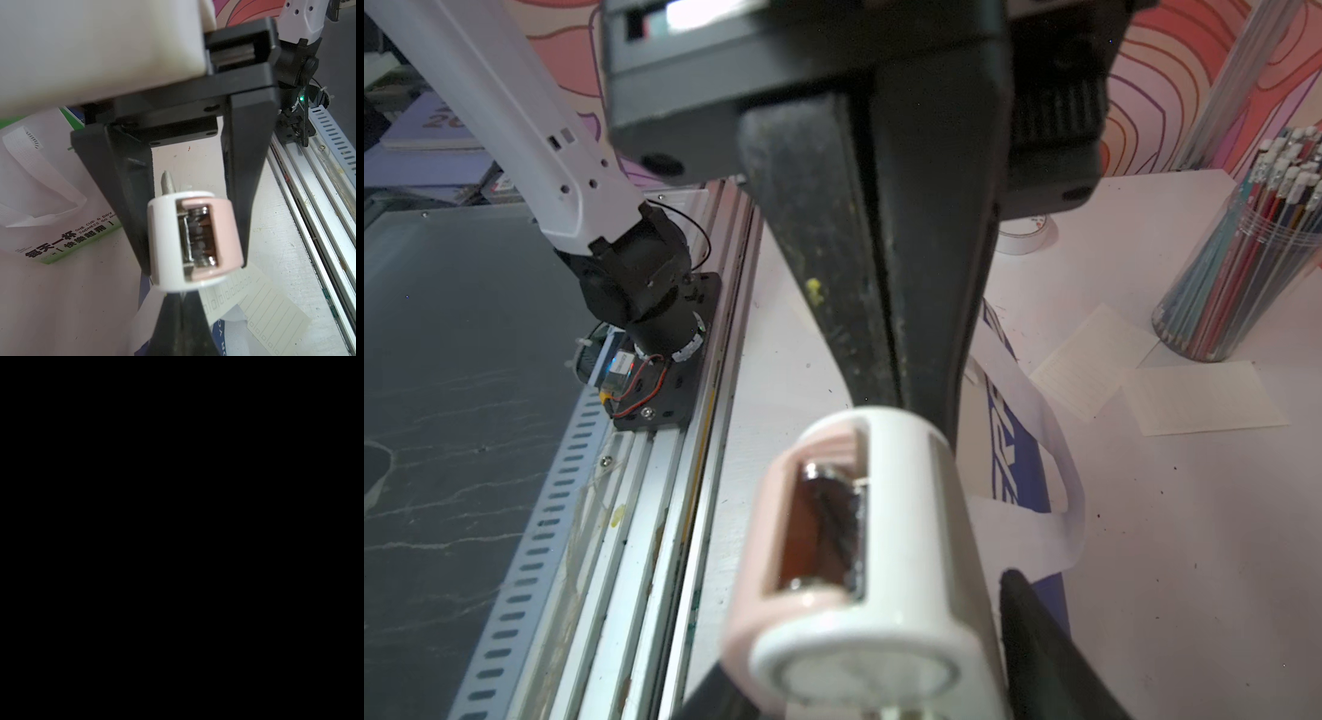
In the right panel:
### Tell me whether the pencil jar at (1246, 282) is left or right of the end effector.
To center on the pencil jar at (1246, 282), the arm must translate right.

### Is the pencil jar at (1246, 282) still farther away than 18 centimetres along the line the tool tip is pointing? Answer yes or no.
Yes

